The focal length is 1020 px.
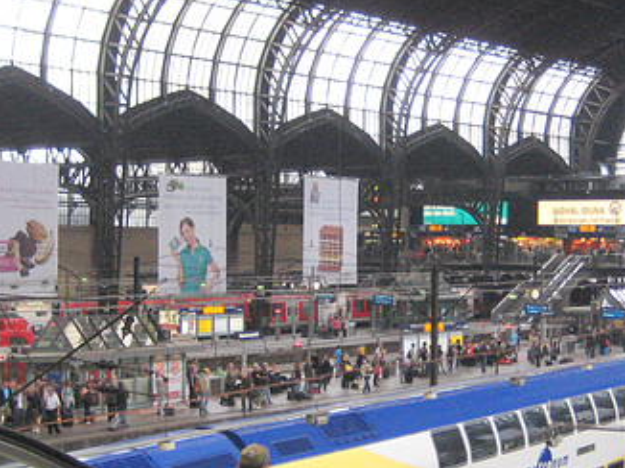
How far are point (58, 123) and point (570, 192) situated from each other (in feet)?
122

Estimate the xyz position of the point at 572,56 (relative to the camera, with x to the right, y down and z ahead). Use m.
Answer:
(17.18, -11.76, 66.67)

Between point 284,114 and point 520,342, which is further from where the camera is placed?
point 284,114

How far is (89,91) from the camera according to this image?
4458cm

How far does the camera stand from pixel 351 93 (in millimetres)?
57593

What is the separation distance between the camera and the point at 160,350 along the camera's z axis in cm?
2259

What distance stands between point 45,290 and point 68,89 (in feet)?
58.5

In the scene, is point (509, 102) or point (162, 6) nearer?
point (162, 6)

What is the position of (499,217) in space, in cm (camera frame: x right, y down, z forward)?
(1233, -110, 6638)

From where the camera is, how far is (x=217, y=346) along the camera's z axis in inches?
1046

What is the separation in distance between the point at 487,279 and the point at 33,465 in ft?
195

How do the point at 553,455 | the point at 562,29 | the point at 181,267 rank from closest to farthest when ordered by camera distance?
the point at 553,455 → the point at 181,267 → the point at 562,29

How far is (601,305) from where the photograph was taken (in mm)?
46297

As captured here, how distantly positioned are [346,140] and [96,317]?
32.3 m

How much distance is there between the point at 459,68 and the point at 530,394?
162 feet

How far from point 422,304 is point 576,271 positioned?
16700mm

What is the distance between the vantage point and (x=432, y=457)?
14.7 meters

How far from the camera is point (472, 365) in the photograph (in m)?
36.1

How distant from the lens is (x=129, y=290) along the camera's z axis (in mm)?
37402

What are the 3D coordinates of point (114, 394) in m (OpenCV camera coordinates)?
(-4.32, 3.53, 22.72)

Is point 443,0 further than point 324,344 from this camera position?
Yes

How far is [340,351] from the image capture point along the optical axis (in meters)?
31.4

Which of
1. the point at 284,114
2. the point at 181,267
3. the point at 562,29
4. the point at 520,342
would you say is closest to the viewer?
the point at 181,267
